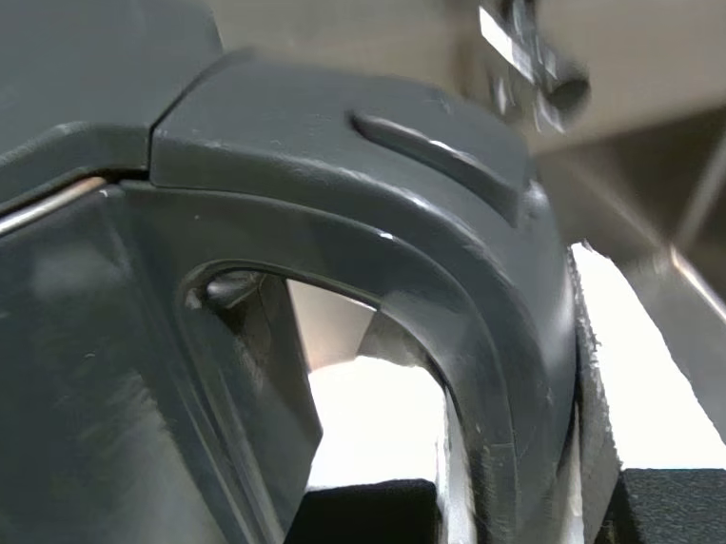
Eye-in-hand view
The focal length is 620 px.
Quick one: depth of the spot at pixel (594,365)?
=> Maybe 8.5 cm.
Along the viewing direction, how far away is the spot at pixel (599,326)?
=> Around 8.9 cm.
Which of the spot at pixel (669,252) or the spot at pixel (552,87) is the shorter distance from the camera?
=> Pretty sure it's the spot at pixel (552,87).
